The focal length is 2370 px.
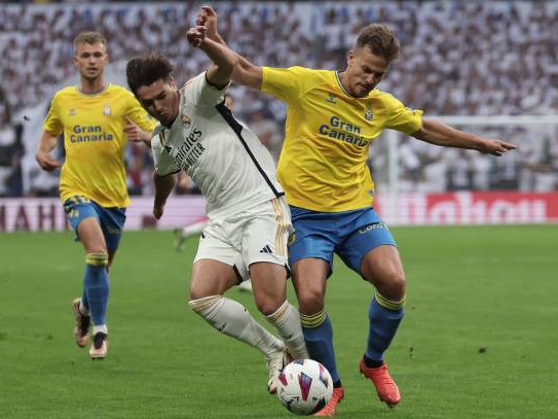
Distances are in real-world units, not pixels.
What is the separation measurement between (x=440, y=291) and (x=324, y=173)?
14083mm

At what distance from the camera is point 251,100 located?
216 feet

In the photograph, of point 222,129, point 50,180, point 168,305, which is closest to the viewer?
point 222,129

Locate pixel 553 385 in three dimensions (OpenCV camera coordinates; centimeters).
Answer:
(177, 113, 1526)

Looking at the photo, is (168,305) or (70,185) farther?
(168,305)

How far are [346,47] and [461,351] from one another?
54.9m

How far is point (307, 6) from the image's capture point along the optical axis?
76.3 m

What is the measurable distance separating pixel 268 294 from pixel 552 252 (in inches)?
1076

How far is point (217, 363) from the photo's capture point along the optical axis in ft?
57.1

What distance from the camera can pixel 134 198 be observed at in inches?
2121

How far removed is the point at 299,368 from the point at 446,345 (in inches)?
257

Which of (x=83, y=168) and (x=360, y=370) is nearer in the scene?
(x=360, y=370)

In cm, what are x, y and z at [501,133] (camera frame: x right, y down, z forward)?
(584, -199, 6202)

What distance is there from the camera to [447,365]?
1712 cm

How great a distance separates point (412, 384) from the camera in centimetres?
1552

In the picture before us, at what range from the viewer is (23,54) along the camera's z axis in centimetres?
6889

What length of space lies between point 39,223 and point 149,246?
32.7 feet

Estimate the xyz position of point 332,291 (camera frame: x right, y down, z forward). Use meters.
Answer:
(0.64, 0.99, 28.42)

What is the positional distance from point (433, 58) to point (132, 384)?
188 feet

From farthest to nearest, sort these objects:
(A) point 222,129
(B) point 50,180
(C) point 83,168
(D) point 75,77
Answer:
(D) point 75,77 → (B) point 50,180 → (C) point 83,168 → (A) point 222,129

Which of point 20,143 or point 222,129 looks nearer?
point 222,129

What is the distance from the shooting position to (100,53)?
768 inches

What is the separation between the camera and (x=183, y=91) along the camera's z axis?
13.8 meters
